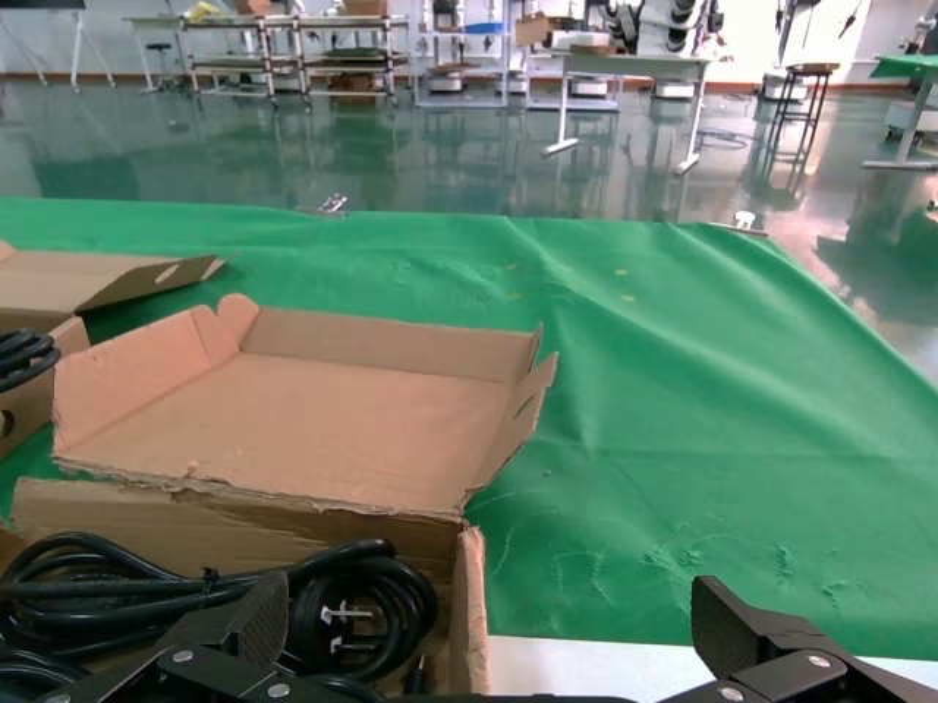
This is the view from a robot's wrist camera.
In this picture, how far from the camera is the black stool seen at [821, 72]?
353.0 centimeters

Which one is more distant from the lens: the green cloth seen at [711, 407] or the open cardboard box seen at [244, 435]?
the green cloth

